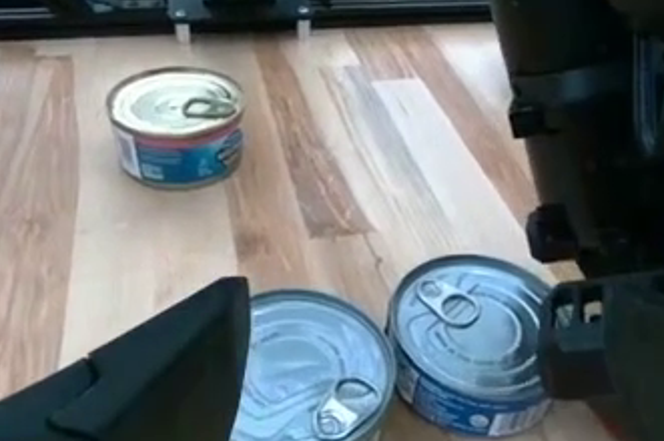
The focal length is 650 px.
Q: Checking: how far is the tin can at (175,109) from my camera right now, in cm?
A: Close to 41 cm.
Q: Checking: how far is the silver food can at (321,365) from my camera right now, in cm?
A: Close to 28 cm.
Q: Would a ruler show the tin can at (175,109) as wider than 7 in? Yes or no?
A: no
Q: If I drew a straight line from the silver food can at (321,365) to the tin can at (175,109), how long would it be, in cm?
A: It comes to 21 cm.
